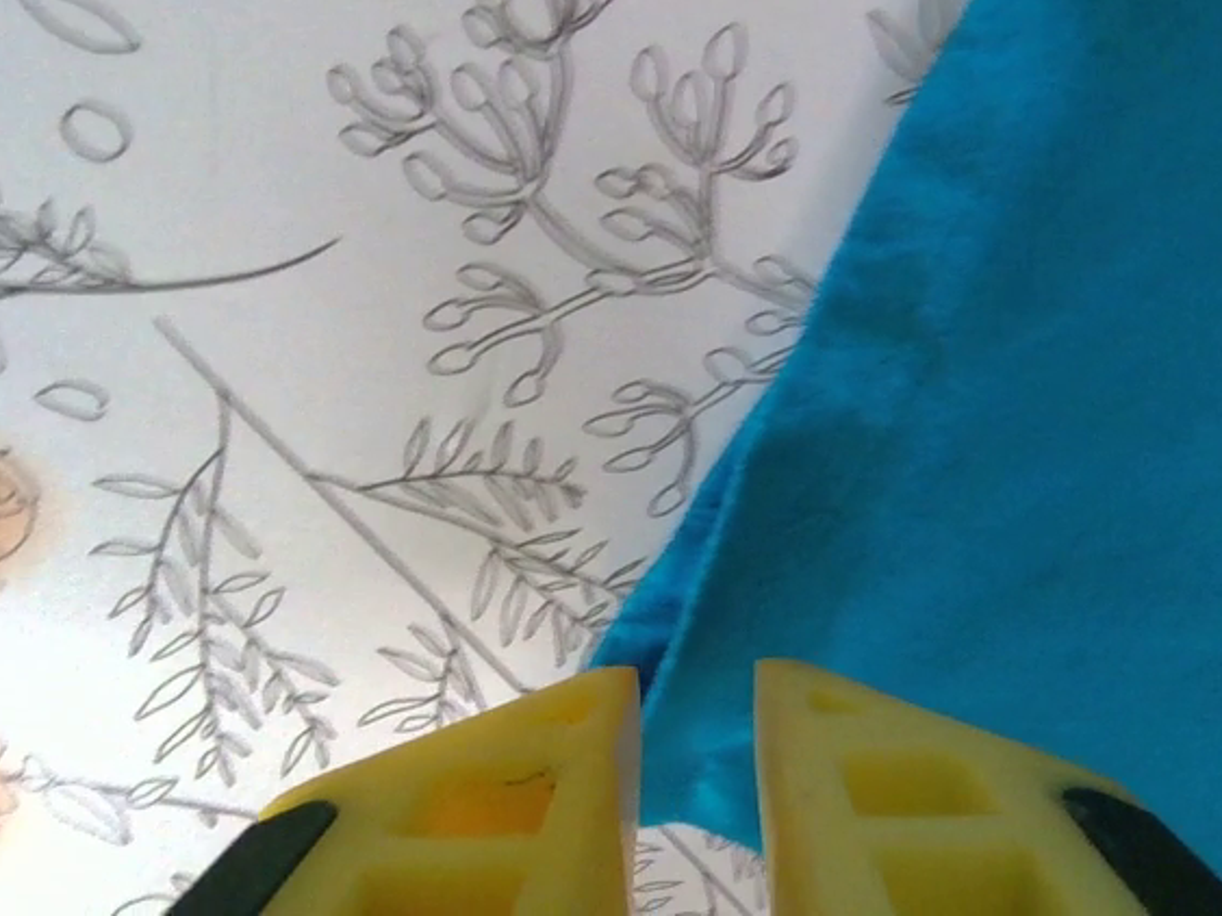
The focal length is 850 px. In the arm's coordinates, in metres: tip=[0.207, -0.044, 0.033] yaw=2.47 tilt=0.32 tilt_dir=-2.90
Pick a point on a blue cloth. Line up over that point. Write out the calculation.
Blue cloth: at (1045, 491)
Going straight down, the gripper lands at: (668, 627)
Error right in the picture ≈ 0.054 m
Error up in the picture ≈ 0.015 m
Picture right, in the arm's axes = (cos(yaw), sin(yaw)) = (cos(2.47), sin(2.47)) = (-0.783, 0.622)
Picture up, in the arm's axes = (-sin(yaw), cos(yaw)) = (-0.622, -0.783)
Move = error right × picture right + error up × picture up = 0.054 × (-0.783, 0.622) + 0.015 × (-0.622, -0.783) = (-0.052, 0.022) m
Goal = tip + move = (0.207, -0.044) + (-0.052, 0.022) = (0.155, -0.022) m
Length of the move = √((-0.052)² + 0.022²) = 0.056 m
Lined up already (within 0.02 m)? 0.056 ≥ 0.02, so no
